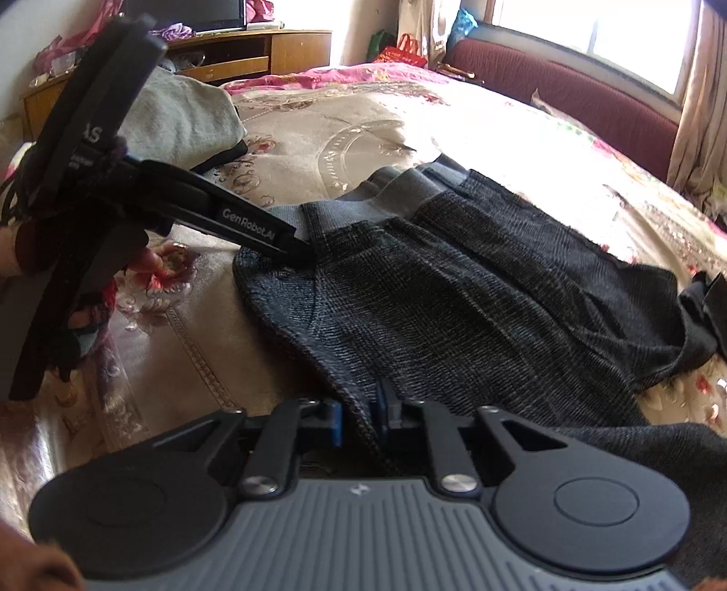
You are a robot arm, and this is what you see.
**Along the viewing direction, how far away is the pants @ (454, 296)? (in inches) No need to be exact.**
8

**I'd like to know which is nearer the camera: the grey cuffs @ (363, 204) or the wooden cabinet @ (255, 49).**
grey cuffs

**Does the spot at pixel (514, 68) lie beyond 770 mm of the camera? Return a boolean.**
true

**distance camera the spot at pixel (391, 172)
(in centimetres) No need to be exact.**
29

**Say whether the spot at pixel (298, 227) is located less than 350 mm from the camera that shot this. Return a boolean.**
true

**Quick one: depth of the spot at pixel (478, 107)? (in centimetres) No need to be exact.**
73

